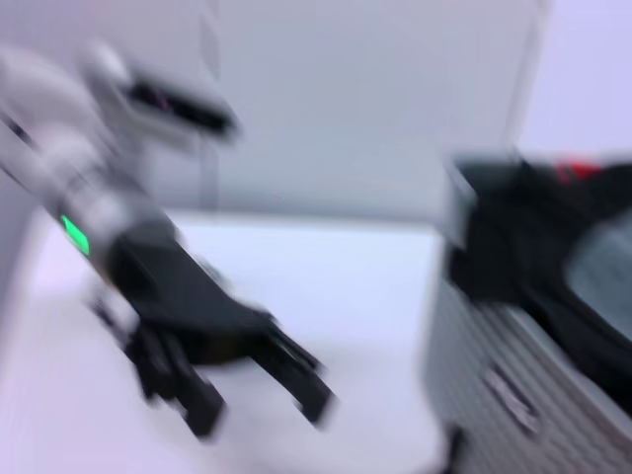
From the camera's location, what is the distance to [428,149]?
2.696ft

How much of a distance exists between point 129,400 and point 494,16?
60.6 centimetres

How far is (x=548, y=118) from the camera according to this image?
0.812m

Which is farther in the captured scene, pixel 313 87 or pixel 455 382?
pixel 313 87

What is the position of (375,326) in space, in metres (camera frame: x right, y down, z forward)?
(0.055, 0.091, 0.616)

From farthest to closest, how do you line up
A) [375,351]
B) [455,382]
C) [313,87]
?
[313,87], [375,351], [455,382]

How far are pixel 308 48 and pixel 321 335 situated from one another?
35.2 cm

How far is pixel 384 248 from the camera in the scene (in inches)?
30.27

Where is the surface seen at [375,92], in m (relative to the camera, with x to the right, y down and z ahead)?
(0.068, -0.187, 0.768)

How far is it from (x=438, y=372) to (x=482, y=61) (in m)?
0.462

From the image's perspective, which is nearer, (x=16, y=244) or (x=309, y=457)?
(x=309, y=457)

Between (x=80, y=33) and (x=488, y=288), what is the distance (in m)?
0.529

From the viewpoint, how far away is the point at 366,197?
84.2 cm

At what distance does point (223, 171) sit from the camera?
78.0cm

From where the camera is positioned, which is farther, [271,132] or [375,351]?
[271,132]

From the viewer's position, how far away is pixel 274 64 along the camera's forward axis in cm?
72.3

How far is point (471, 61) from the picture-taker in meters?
0.769

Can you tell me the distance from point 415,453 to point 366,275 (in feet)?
0.854

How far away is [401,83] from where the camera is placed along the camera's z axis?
0.768 meters

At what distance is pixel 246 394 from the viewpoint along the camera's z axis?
19.80 inches

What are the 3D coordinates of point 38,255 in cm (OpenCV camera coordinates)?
(-29.1, 1.7, 61.7)

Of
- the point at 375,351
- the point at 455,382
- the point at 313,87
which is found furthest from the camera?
the point at 313,87

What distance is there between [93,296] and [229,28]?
1.107ft
